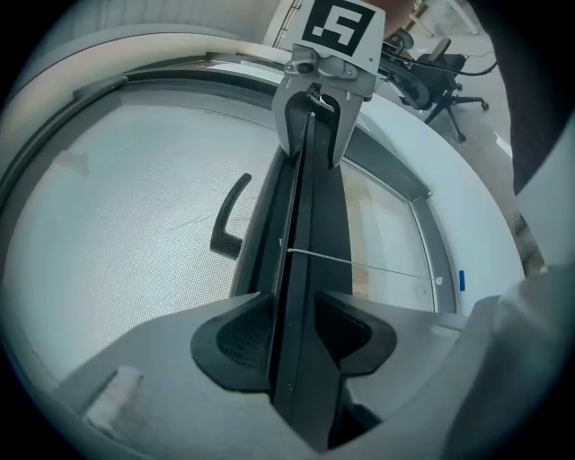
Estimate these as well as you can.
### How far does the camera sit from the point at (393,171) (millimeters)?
Somewhere near 444mm.

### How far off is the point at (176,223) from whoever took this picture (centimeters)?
Around 15.7cm.

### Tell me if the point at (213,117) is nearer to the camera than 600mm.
Yes

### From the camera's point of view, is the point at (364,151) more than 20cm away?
Yes

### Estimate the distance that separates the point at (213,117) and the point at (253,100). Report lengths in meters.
That's roughly 0.123m.

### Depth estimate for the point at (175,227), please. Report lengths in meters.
Estimated at 0.154m.

